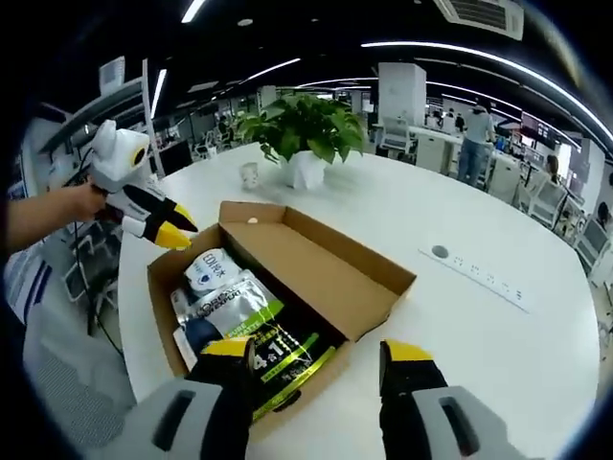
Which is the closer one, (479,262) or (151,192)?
(151,192)

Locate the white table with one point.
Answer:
[498, 335]

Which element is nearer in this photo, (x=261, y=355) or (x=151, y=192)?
(x=261, y=355)

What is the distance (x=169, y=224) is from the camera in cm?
19.7

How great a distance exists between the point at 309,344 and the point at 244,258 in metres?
0.156

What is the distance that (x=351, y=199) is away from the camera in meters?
0.553

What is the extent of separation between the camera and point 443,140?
2.151 m

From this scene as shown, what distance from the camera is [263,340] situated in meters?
0.184

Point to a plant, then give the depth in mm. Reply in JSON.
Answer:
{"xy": [305, 129], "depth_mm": 481}

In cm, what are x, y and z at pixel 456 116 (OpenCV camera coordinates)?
(407.3, -377.4, 389.3)

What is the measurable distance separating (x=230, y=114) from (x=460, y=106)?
23.319 feet

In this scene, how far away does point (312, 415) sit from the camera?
16.9 cm

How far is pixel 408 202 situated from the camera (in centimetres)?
53.5

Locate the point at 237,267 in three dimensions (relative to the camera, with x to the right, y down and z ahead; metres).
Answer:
(-0.111, 0.030, 0.269)

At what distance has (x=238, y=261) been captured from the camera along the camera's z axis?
0.983 feet

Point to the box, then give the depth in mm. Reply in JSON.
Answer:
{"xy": [374, 287], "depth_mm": 287}

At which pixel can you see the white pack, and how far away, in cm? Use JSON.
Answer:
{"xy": [209, 269], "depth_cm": 26.6}

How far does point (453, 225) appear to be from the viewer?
1.437 feet

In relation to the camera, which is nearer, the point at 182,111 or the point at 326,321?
the point at 326,321

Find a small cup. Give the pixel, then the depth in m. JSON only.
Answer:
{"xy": [249, 173], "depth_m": 0.638}

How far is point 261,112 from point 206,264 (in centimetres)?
45.9

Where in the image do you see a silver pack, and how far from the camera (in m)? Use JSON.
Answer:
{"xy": [235, 302], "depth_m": 0.219}

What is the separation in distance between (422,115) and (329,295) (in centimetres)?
584.5
